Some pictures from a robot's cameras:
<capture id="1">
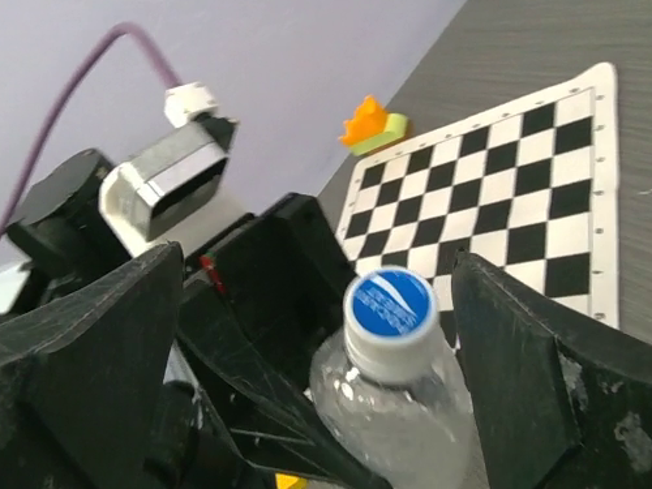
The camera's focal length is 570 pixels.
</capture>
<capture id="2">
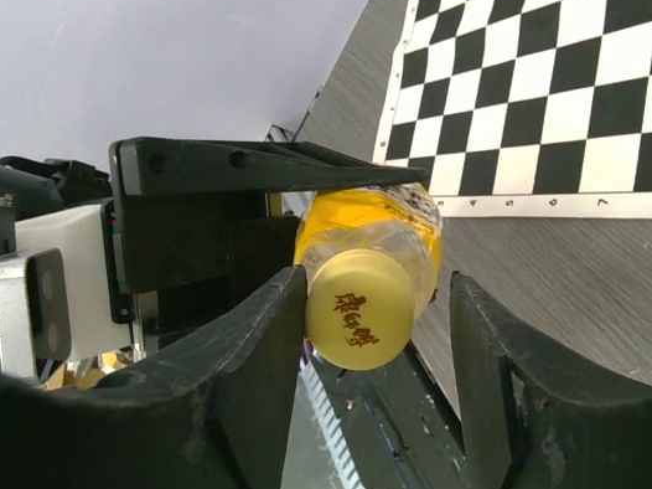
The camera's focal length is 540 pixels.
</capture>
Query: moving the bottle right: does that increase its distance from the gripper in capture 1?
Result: Yes.
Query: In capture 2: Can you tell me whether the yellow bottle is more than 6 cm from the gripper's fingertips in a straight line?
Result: No.
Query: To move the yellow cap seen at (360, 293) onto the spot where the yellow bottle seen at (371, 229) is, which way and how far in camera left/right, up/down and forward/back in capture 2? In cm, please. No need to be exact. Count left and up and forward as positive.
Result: 0, 2, 4
